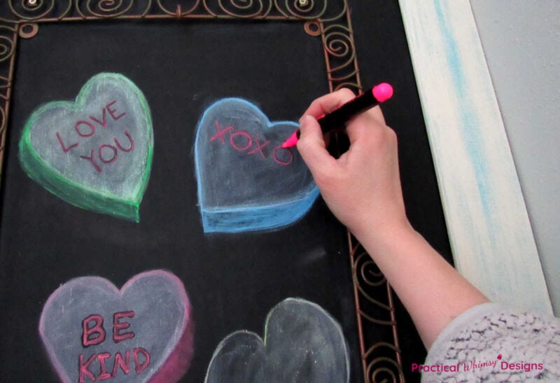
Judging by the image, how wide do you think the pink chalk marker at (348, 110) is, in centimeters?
1.6cm
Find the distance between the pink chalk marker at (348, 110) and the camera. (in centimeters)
65.3cm
